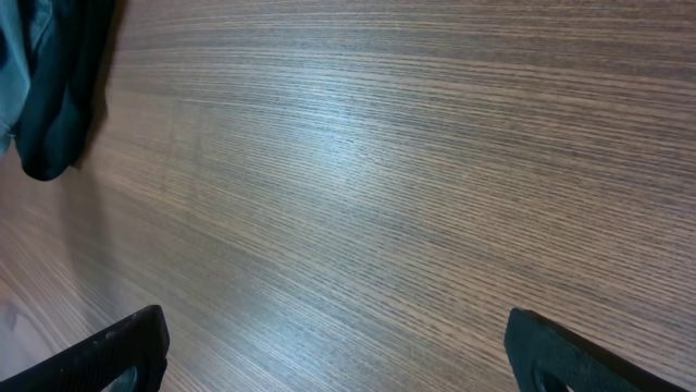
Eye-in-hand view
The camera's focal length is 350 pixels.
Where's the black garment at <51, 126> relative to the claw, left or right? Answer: left
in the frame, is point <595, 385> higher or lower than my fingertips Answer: lower
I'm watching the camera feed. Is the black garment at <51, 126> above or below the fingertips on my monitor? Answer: above
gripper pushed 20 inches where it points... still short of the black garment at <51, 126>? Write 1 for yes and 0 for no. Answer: 0
